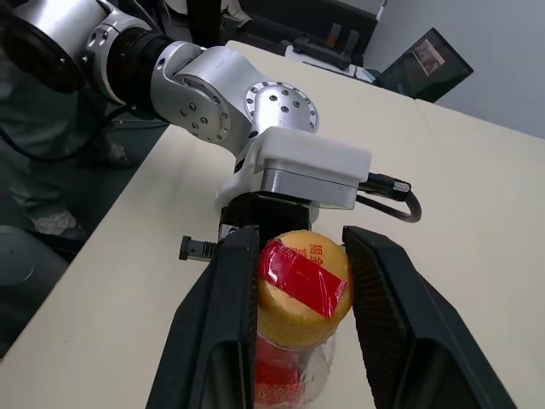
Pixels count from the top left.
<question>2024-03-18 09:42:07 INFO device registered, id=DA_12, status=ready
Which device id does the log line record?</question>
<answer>The log line records the device id DA_12.</answer>
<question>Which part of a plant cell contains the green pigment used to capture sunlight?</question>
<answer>The chloroplast</answer>
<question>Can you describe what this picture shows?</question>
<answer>A silver robot arm with a black two-fingered gripper is seen over a pale tabletop, with a yellow-capped bottle between its fingers and a dark screen in the background.</answer>
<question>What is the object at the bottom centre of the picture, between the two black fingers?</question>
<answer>It is a bottle with a yellow cap that has a red strip across it.</answer>
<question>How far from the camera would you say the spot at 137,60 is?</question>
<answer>23.7 centimeters.</answer>
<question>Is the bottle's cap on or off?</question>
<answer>On</answer>
